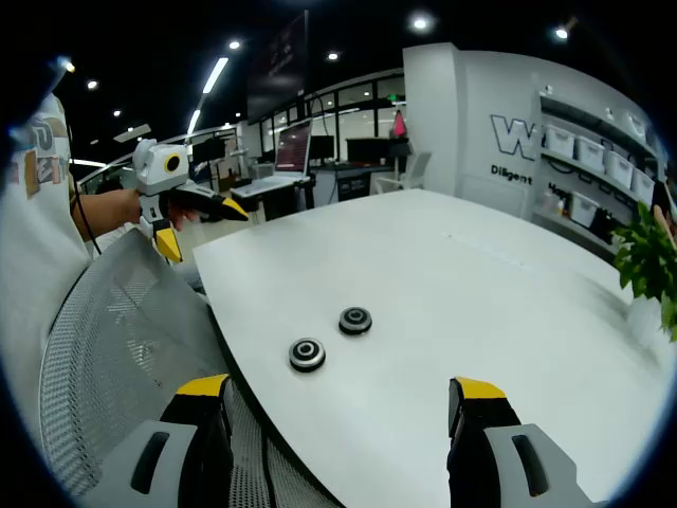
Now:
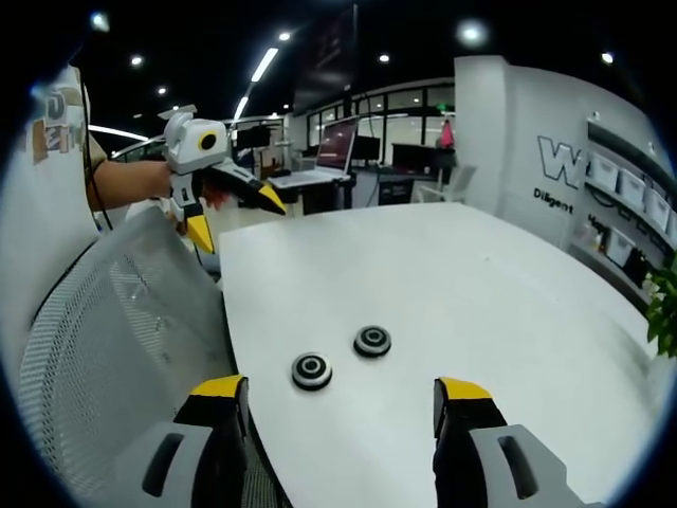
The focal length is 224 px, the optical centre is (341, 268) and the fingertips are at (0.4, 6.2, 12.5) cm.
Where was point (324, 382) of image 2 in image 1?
[319, 362]
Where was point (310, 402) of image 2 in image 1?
[309, 382]
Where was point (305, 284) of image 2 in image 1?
[283, 280]
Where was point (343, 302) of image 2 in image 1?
[322, 290]
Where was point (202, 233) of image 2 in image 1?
[171, 244]
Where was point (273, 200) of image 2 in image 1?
[238, 210]
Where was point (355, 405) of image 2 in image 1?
[351, 379]
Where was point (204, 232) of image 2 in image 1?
[172, 242]
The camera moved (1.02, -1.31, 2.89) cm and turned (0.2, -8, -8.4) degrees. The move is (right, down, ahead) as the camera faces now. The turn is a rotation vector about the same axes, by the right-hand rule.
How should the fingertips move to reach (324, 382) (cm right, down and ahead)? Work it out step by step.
Match in image 1: (319, 362)
Lens distortion: too large to triangulate
Depth ≈ 20.6 cm
Right of the camera ≈ -1.7 cm
Down from the camera ≈ 11.5 cm
Offset = (right, down, depth) − fingertips = (-1.7, 11.5, 20.6) − (0.4, 6.2, 12.5) = (-2.1, 5.3, 8.1) cm
Between the fingers? no
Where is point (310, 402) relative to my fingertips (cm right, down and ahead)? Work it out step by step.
Match in image 1: (309, 382)
Lens distortion: too large to triangulate
Depth ≈ 19.7 cm
Right of the camera ≈ -3.2 cm
Down from the camera ≈ 13.6 cm
Offset = (right, down, depth) − fingertips = (-3.2, 13.6, 19.7) − (0.4, 6.2, 12.5) = (-3.6, 7.4, 7.2) cm
Between the fingers? no
